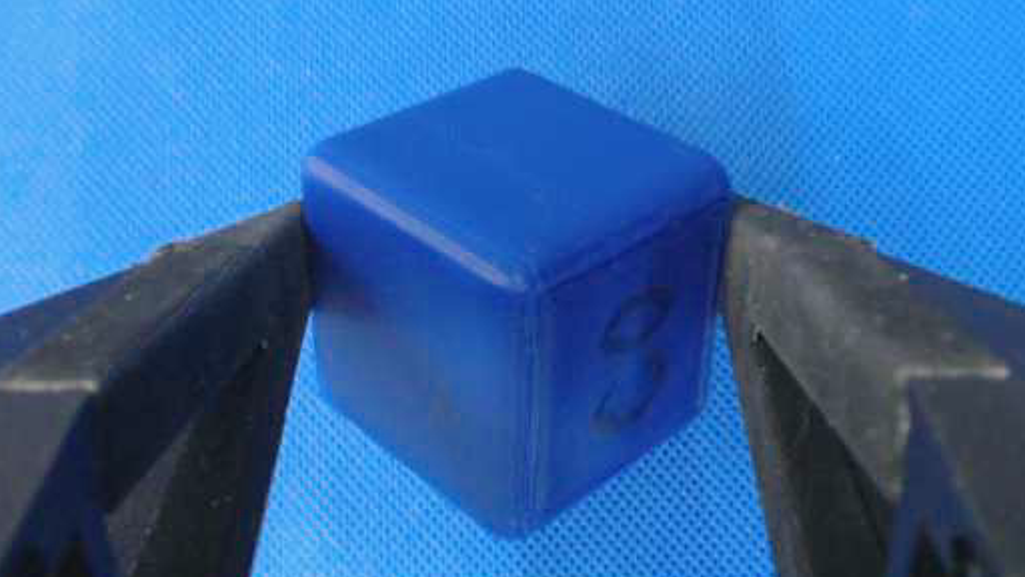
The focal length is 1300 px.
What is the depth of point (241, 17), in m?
0.218
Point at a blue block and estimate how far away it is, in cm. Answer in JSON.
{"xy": [515, 317], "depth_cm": 12.7}
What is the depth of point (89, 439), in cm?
8.8
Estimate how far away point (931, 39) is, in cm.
21.2
